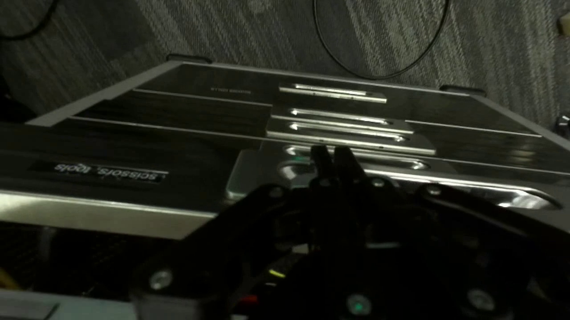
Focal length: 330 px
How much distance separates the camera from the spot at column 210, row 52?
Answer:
1.012m
